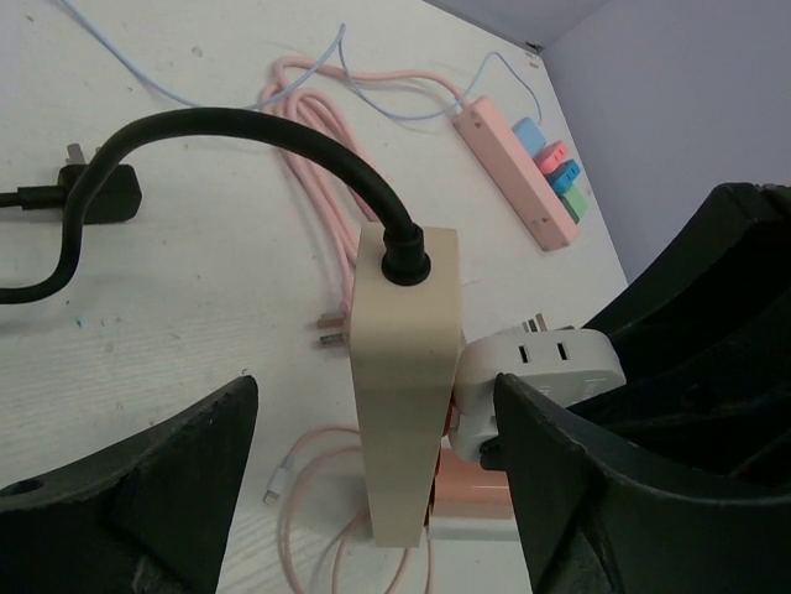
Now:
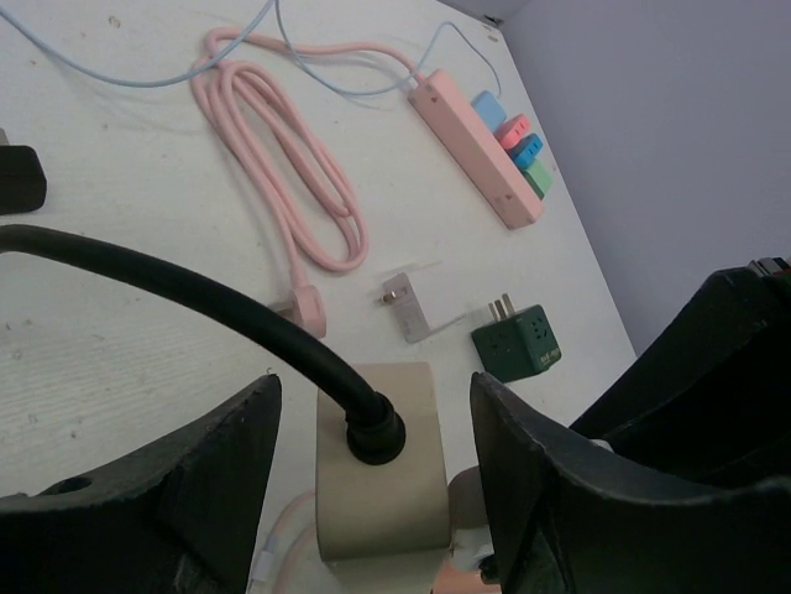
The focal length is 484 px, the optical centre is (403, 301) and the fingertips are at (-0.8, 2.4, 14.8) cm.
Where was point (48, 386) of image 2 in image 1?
[133, 377]
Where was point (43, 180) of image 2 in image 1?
[139, 193]
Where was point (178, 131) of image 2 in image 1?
[247, 151]
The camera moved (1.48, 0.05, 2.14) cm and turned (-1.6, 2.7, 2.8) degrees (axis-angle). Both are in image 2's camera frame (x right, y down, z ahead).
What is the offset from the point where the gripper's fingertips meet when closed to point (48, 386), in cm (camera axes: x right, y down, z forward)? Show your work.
Match in image 1: (133, 377)
Lens distortion: small
Corrected for the turn = (133, 377) rotated by (1.6, -2.7, -2.8) degrees = (107, 379)
Shift in x = 107 − 48 = 59 px
Pixels from centre = 107 − 403 = -296 px
Depth = (focal length × move right − pixels from centre × move ahead) / shift = (484 × 1.48 − (-296) × 2.14) / 59 = (716.32 − (-633.44)) / 59 = 1349.76 / 59 = 22.9 cm
Right of the camera ≈ -17.1 cm
Down from the camera ≈ 4.1 cm
From the fingertips = (right, down, depth) − fingertips = (-17.1, 4.1, 22.9) − (-0.8, 2.4, 14.8) = (-16.3, 1.7, 8.1) cm
Would the fingertips close on that exact spot? no
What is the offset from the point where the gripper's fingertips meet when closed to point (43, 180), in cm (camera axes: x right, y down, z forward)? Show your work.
Match in image 1: (139, 193)
Lens distortion: small
Corrected for the turn = (139, 193) rotated by (1.6, -2.7, -2.8) degrees = (101, 190)
Shift in x = 101 − 43 = 58 px
Pixels from centre = 101 − 403 = -302 px
Depth = (focal length × move right − pixels from centre × move ahead) / shift = (484 × 1.48 − (-302) × 2.14) / 58 = (716.32 − (-646.28)) / 58 = 1362.6 / 58 = 23.5 cm
Right of the camera ≈ -17.8 cm
Down from the camera ≈ -5.9 cm
From the fingertips = (right, down, depth) − fingertips = (-17.8, -5.9, 23.5) − (-0.8, 2.4, 14.8) = (-17.0, -8.3, 8.7) cm
Would the fingertips close on that exact spot? no
